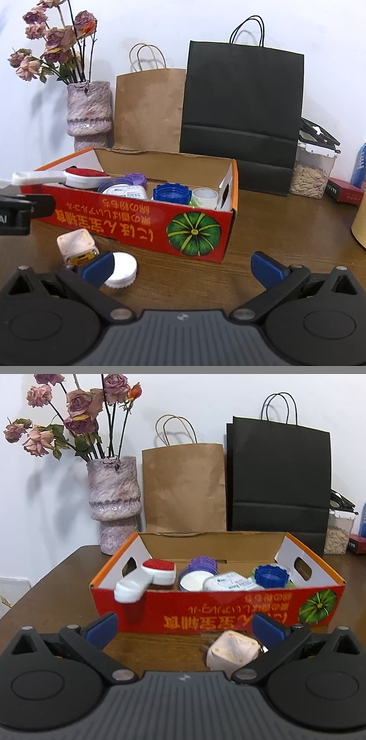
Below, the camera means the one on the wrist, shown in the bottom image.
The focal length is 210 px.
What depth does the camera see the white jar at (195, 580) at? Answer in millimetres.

~351 millimetres

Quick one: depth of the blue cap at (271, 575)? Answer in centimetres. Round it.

~30 centimetres

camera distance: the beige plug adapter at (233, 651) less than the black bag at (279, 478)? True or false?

True

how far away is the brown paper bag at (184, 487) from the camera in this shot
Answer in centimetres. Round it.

~48 centimetres

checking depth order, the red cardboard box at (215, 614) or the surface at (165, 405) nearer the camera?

The red cardboard box at (215, 614)

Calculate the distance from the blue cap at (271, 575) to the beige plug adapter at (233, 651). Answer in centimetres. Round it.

~16 centimetres

